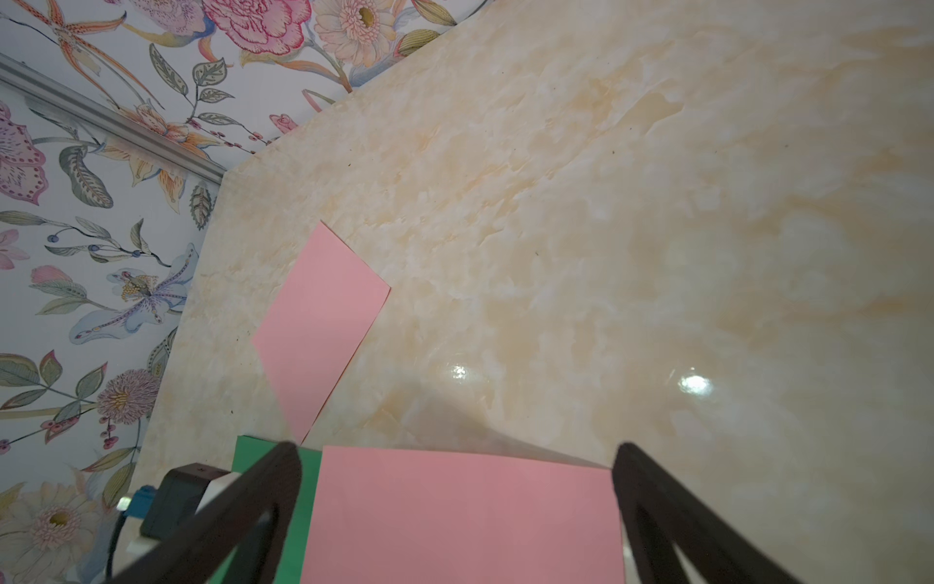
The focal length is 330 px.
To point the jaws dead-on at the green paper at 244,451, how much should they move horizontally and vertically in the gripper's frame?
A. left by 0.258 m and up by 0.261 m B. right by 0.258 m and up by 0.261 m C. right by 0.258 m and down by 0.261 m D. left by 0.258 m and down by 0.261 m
D
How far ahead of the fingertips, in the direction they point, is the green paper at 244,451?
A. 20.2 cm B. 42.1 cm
A
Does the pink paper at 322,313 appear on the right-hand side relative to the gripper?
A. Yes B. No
B
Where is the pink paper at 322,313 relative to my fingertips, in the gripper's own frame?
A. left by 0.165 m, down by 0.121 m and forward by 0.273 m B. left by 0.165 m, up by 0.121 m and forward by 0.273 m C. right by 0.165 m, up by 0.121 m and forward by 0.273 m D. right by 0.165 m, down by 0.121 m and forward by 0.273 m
A
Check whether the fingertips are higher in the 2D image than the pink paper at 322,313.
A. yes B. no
B
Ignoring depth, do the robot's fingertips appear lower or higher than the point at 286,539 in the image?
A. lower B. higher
B
